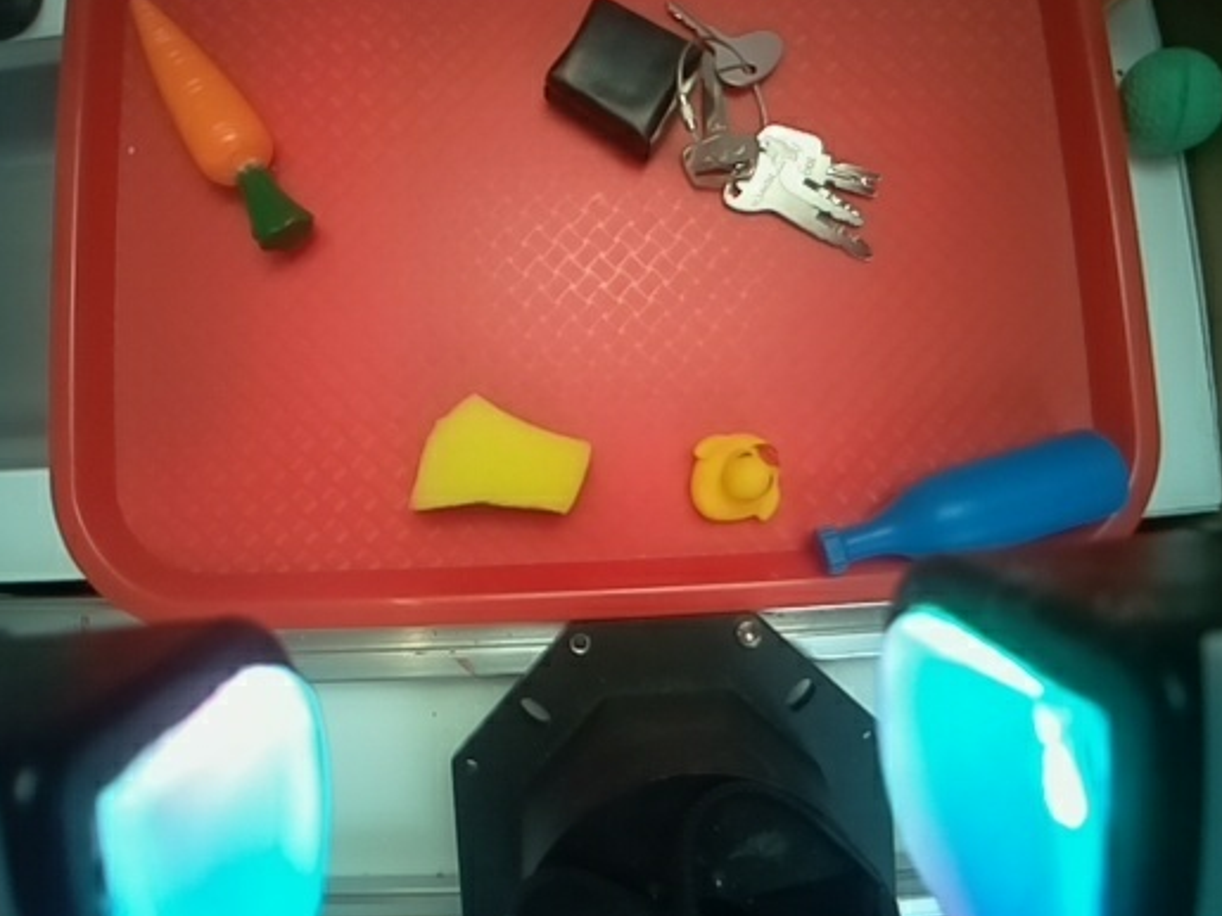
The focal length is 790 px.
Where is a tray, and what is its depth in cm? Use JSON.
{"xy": [482, 321], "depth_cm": 30.5}
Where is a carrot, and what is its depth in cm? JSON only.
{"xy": [207, 96], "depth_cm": 29.7}
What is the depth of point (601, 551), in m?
0.300
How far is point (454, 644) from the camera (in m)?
0.302
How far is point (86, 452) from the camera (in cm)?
28.7
